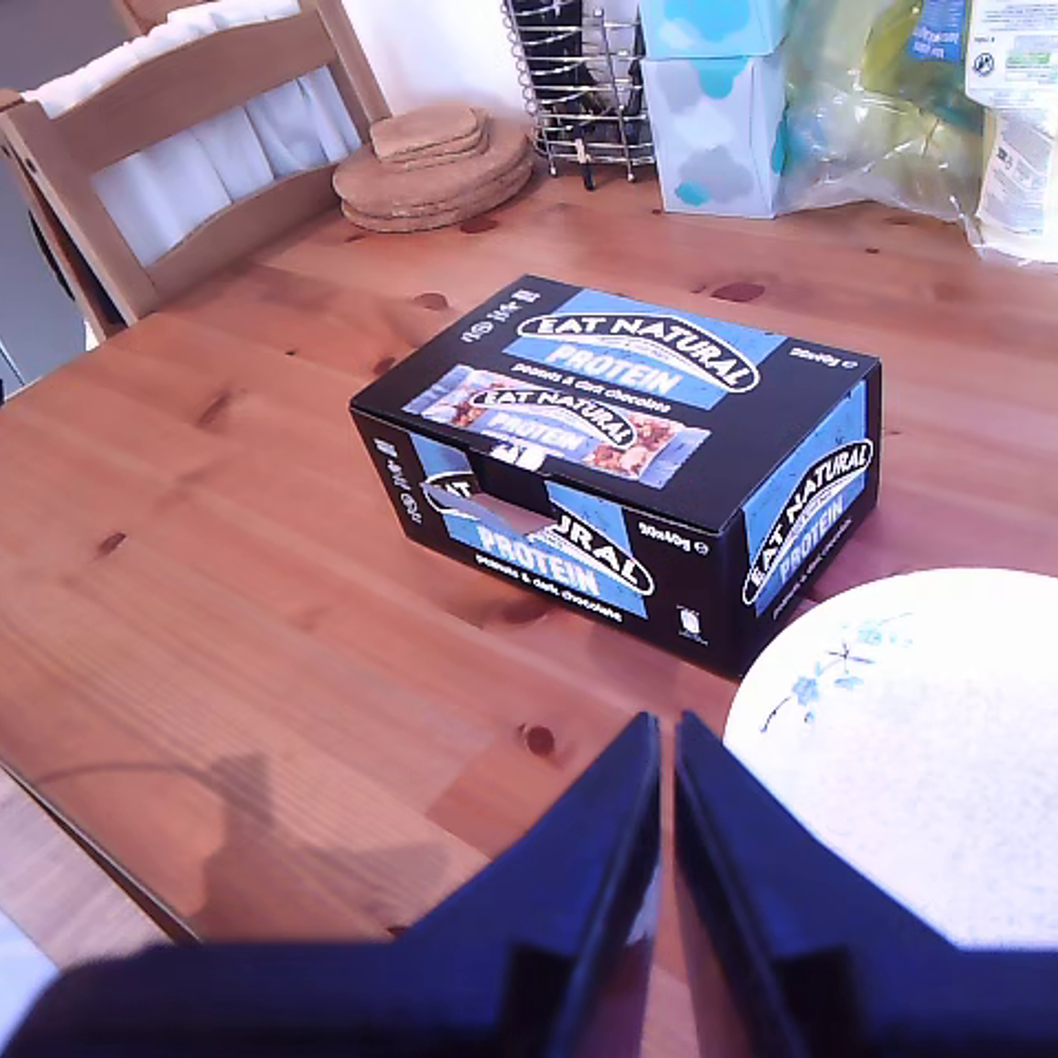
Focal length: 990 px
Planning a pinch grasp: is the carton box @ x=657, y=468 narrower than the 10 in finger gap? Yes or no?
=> yes
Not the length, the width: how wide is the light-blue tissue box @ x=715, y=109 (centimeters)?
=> That'd be about 10.5 cm.
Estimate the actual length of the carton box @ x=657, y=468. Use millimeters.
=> Roughly 245 mm.
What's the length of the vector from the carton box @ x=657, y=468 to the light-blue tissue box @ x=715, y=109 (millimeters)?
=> It comes to 448 mm.
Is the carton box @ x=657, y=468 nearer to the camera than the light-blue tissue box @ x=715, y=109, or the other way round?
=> The carton box is in front.
